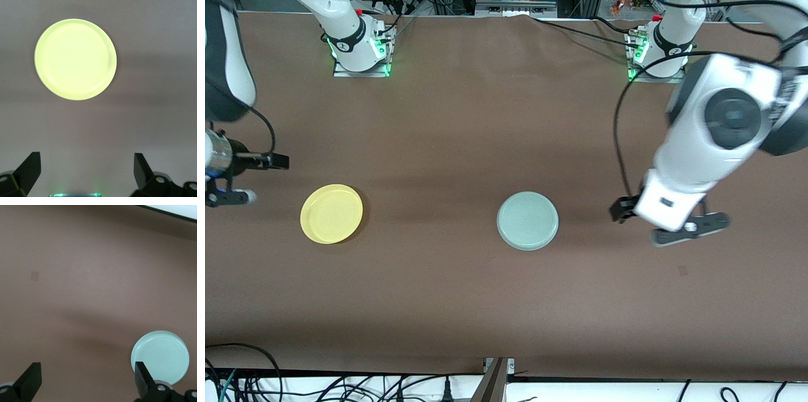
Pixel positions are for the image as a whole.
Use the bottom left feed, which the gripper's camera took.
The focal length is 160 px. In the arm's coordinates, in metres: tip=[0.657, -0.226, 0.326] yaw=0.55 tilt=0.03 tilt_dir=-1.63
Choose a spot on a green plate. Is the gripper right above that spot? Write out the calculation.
Green plate: at (160, 357)
Spot straight below the gripper: (97, 313)
Gap right in the picture ≈ 0.188 m
Gap up in the picture ≈ -0.130 m
Picture right, in the arm's axes = (cos(yaw), sin(yaw)) = (cos(0.55), sin(0.55)) = (0.853, 0.523)
Picture up, in the arm's axes = (-sin(yaw), cos(yaw)) = (-0.523, 0.853)
Move = gap right * picture right + gap up * picture up = 0.188 * (0.853, 0.523) + (-0.130) * (-0.523, 0.853) = (0.228, -0.013) m
New position = tip + move = (0.657, -0.226) + (0.228, -0.013) = (0.885, -0.239) m
Distance to move = sqrt(0.228^2 + (-0.013)^2) = 0.228 m
Lined up (within 0.02 m)? 0.228 >= 0.02, so no
